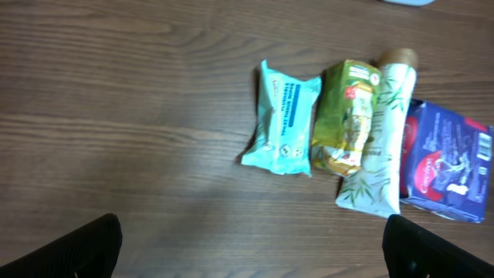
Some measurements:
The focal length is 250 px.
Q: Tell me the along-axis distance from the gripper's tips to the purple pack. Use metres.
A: About 0.191 meters.
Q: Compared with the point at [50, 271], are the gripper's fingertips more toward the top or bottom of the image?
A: Top.
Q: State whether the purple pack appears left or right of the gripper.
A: Right.
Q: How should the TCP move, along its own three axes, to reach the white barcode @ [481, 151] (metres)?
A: 0.290 meters to the right, 0.076 meters down, 0.200 meters forward.
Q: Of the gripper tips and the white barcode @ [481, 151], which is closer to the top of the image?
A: The white barcode @ [481, 151].
